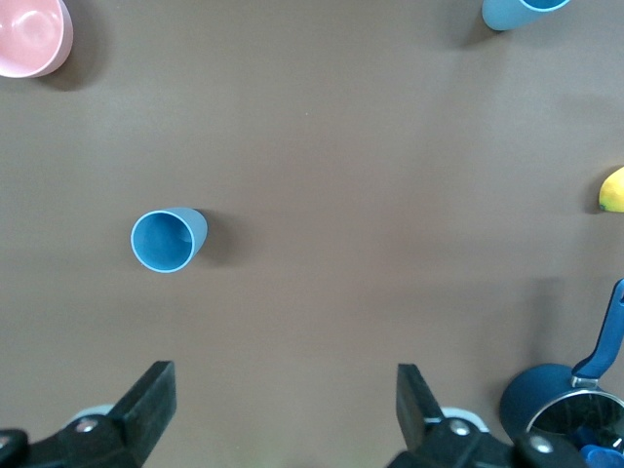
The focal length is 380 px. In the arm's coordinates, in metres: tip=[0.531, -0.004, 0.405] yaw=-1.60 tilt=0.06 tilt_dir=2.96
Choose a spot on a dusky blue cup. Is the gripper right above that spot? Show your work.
Dusky blue cup: at (168, 236)
Going straight down, the gripper lands at: (306, 228)
Offset right in the image ≈ -0.197 m
Offset up in the image ≈ -0.004 m
Image right, in the arm's axes = (cos(yaw), sin(yaw)) = (cos(-1.60), sin(-1.60)) = (-0.029, -1.000)
Image up, in the arm's axes = (-sin(yaw), cos(yaw)) = (1.000, -0.029)
Move = offset right × image right + offset up × image up = -0.197 × (-0.029, -1.000) + (-0.004) × (1.000, -0.029) = (0.002, 0.197) m
New position = tip + move = (0.531, -0.004) + (0.002, 0.197) = (0.533, 0.193) m
Distance to move = √(0.002² + 0.197²) = 0.197 m
Lined up (within 0.02 m)? 0.197 ≥ 0.02, so no
